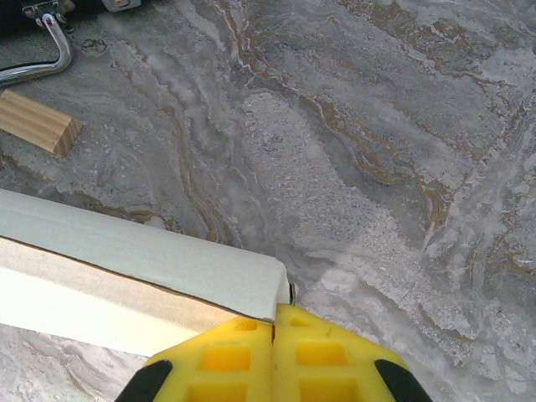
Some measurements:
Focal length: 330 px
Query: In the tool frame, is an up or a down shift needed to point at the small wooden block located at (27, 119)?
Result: Move up.
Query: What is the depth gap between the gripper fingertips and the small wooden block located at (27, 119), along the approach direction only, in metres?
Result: That'd be 0.172 m.
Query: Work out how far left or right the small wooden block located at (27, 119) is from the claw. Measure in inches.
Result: Close to 7.0 in left.
